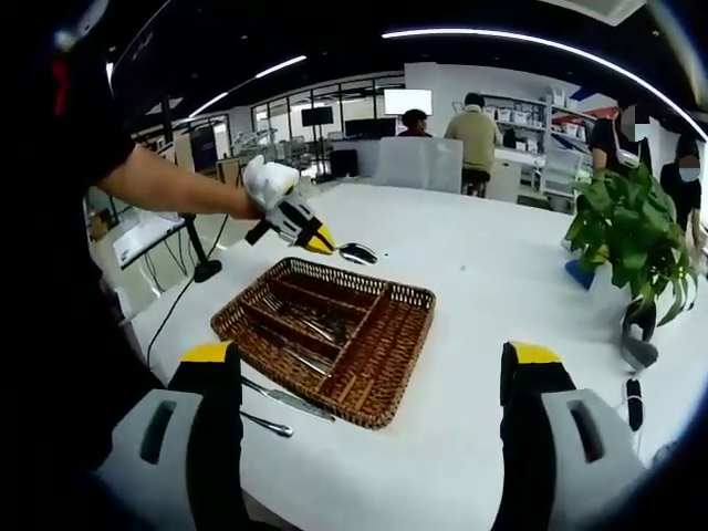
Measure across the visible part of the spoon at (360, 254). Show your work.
True span ~ 6.3 cm
Opposite edges: (340, 246), (375, 260)
Apparent span = sqrt((375 - 340)**2 + (260 - 246)**2) = 38 px
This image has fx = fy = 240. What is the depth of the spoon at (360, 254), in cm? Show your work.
Distance = focal length * true span / apparent span = 240 * 6.3 / 38 = 39.8 cm
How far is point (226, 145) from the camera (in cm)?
514.0
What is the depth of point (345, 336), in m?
0.38
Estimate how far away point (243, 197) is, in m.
0.35
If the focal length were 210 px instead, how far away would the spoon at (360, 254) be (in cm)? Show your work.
Distance = focal length * true span / apparent span = 210 * 6.3 / 38 = 34.8 cm
